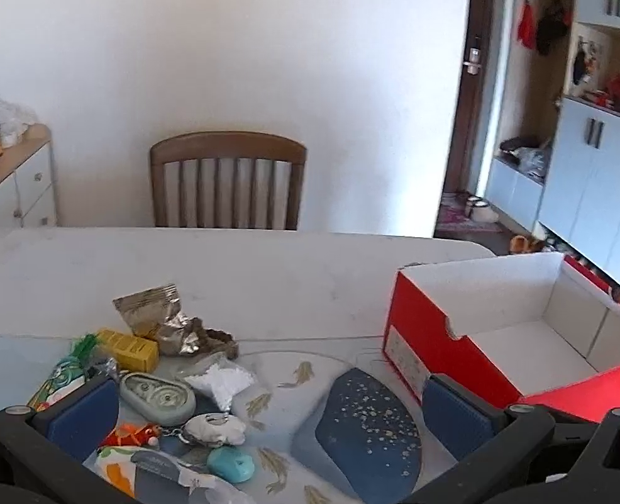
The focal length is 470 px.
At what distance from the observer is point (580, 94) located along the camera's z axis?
7.776 ft

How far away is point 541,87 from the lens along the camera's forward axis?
296.0cm

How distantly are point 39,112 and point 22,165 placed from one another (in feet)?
0.931

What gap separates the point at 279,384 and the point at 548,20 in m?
3.264

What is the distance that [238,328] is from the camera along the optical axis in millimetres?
543

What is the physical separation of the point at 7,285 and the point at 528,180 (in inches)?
115.94

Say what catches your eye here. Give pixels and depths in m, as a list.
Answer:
- table (214, 270): 0.659 m

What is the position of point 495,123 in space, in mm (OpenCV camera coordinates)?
(1309, -904, 3050)

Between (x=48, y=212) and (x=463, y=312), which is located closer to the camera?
(x=463, y=312)

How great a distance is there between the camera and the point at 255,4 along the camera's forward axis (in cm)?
121.2

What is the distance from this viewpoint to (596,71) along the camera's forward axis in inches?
91.27

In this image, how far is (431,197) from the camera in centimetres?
161.5

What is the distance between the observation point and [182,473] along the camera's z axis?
1.072 ft

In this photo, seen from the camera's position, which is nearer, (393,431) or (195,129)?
(393,431)

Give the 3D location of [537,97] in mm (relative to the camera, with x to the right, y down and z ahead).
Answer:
(1661, -1113, 2998)

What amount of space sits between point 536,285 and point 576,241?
2184mm

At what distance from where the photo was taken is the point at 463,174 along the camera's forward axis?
3396 millimetres

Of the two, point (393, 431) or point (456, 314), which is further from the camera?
point (456, 314)
